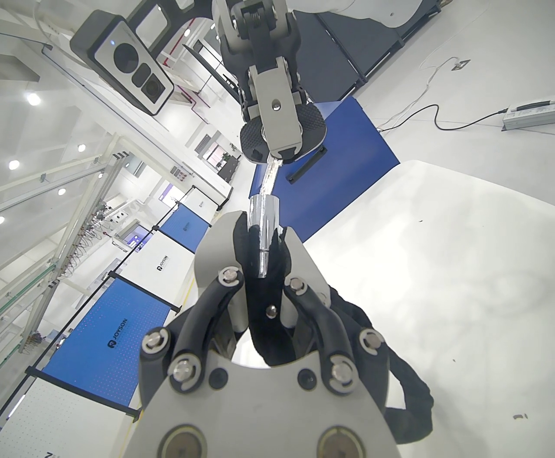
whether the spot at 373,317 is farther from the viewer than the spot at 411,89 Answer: nope
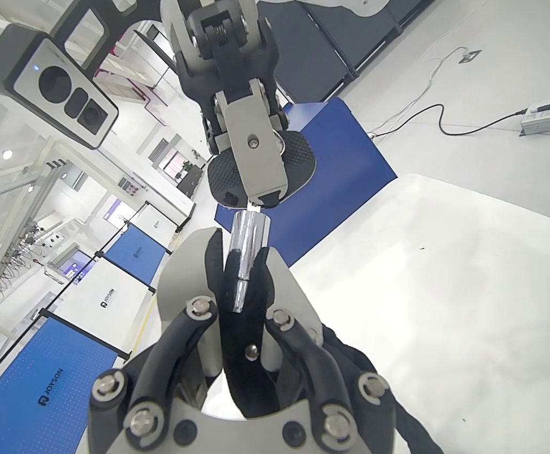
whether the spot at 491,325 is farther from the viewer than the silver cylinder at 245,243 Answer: yep
